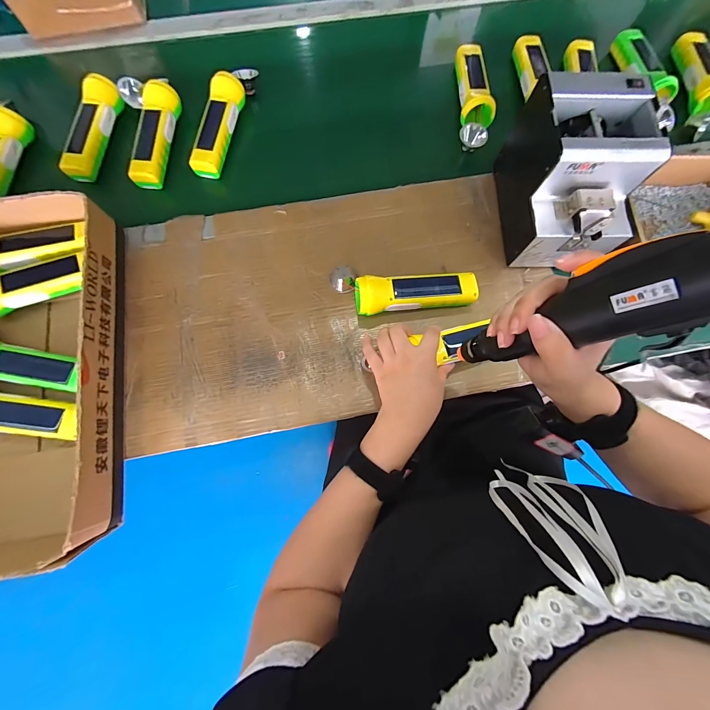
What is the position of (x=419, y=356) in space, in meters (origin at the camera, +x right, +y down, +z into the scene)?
(0.076, 0.001, 0.370)

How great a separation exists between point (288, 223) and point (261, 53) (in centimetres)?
41.0

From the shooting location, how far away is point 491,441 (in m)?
0.523

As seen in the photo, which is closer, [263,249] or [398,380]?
[398,380]

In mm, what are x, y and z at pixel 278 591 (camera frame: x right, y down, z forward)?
(-76, 235, 312)

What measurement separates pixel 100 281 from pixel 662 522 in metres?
0.599

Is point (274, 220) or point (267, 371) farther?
point (274, 220)

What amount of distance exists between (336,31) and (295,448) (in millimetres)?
1143

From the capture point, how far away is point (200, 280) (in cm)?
45.7

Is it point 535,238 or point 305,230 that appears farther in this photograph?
point 305,230

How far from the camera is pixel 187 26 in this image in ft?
1.883

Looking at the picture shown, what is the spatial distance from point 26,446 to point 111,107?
0.540 metres

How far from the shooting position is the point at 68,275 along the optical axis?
44.3 cm

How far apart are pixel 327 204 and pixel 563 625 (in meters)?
0.514

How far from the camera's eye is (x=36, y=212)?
1.309 feet

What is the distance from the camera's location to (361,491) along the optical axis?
1.080ft

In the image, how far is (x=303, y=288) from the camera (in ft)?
1.492

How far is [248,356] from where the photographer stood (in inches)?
17.05

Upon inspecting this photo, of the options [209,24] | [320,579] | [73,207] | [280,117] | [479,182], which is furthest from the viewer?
[280,117]

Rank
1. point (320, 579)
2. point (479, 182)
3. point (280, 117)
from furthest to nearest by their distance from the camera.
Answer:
point (280, 117)
point (479, 182)
point (320, 579)

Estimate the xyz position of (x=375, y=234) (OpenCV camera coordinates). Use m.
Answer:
(0.031, -0.183, 0.476)

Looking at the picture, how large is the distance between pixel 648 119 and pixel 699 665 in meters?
0.507

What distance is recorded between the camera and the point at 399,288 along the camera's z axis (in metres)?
0.420
